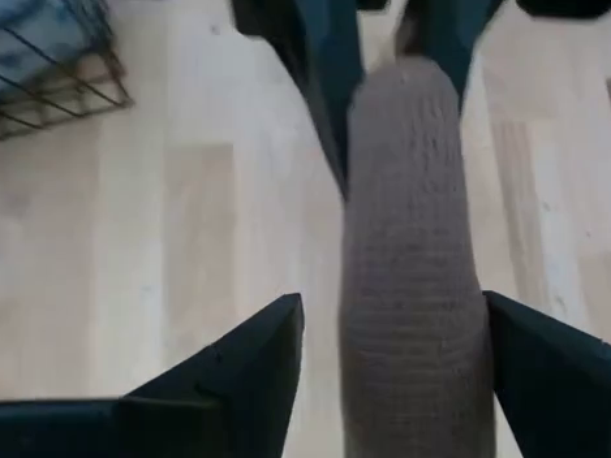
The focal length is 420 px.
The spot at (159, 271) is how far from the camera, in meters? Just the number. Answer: 0.283
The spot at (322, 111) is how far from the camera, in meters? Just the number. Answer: 0.101
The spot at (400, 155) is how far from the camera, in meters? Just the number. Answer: 0.084
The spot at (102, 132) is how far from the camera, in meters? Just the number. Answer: 0.305
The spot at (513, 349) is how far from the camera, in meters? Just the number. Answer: 0.082
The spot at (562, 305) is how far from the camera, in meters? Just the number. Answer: 0.254
